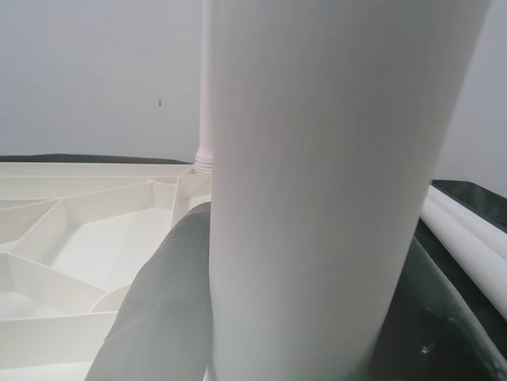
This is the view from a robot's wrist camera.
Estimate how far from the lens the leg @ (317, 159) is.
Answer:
5.4 cm
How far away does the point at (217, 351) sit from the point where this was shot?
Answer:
6.3 cm
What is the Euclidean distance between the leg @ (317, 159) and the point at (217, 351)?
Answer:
4.2 cm
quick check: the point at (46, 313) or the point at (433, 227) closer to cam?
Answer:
the point at (46, 313)
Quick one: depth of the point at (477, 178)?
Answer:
51.4 cm
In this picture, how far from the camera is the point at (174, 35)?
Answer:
50.3 cm
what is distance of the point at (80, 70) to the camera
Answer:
53.4 cm
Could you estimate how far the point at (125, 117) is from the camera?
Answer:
55.0 cm
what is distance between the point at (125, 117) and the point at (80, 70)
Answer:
10.4 cm
